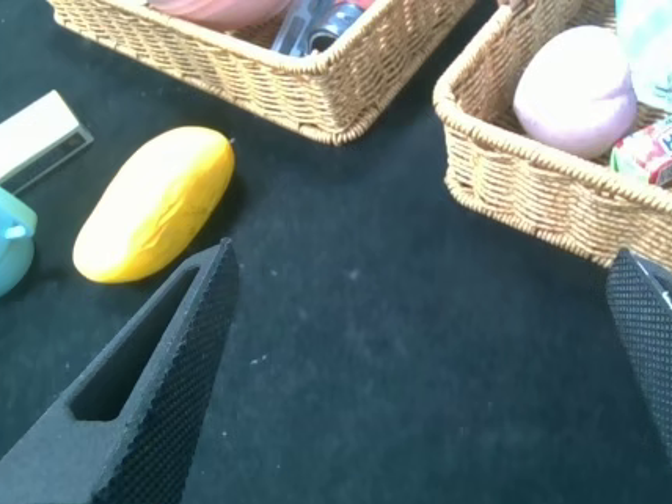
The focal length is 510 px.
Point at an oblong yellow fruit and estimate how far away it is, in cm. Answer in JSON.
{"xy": [156, 204], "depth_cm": 30.2}
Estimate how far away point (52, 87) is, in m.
0.449
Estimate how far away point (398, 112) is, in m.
0.349
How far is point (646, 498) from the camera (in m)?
0.214
